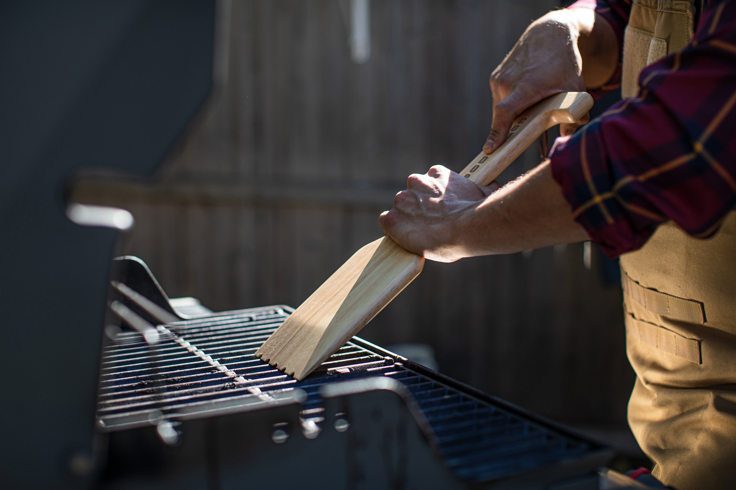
the wooden paddle depth (from camera) - 72.4 cm
the wooden paddle tip-to-tip length - 43.0 cm
